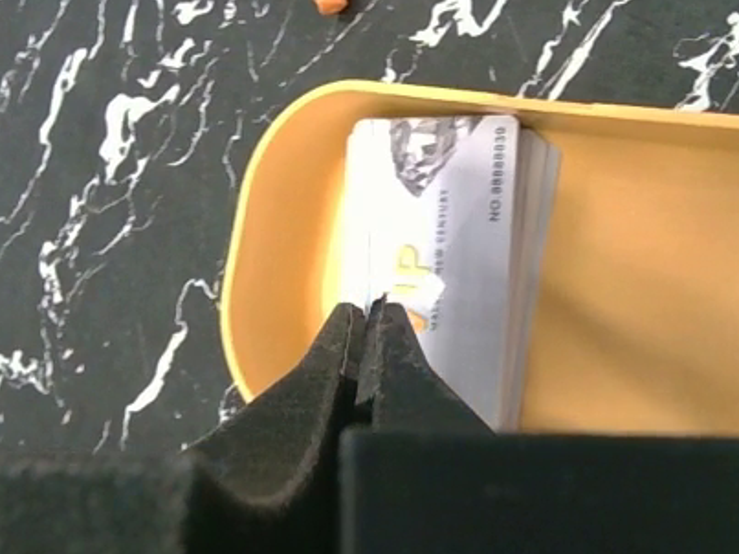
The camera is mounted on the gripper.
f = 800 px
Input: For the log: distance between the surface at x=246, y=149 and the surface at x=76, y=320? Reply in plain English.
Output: As the crow flies, the surface at x=246, y=149 to the surface at x=76, y=320 is 12.7 cm.
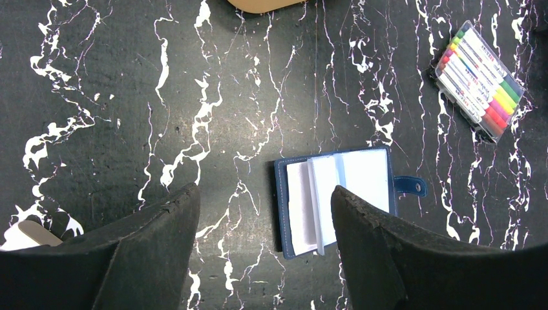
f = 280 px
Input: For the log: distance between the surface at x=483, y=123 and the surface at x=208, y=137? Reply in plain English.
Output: As the crow flies, the surface at x=483, y=123 to the surface at x=208, y=137 is 37.6 cm.
